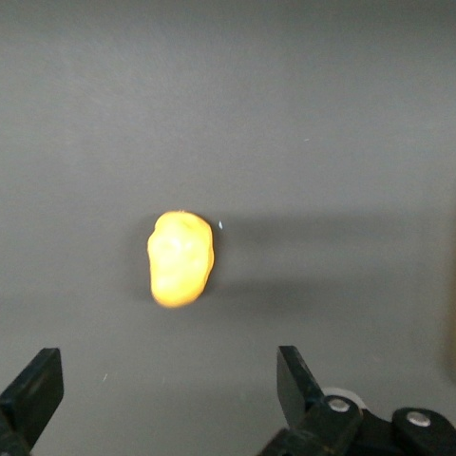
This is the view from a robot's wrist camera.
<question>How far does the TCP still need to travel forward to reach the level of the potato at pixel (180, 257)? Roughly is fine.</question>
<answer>Approximately 0.17 metres</answer>
